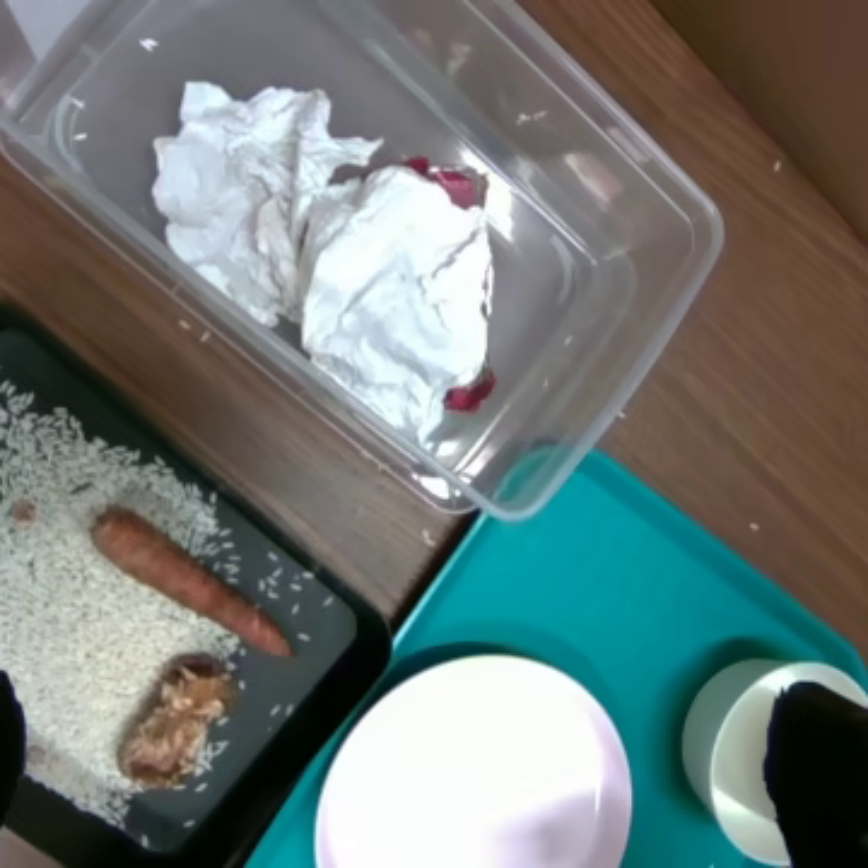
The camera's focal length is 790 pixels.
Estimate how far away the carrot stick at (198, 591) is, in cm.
40.9
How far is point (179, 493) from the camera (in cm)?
41.1
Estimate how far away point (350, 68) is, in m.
0.430
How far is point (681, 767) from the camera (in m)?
0.491
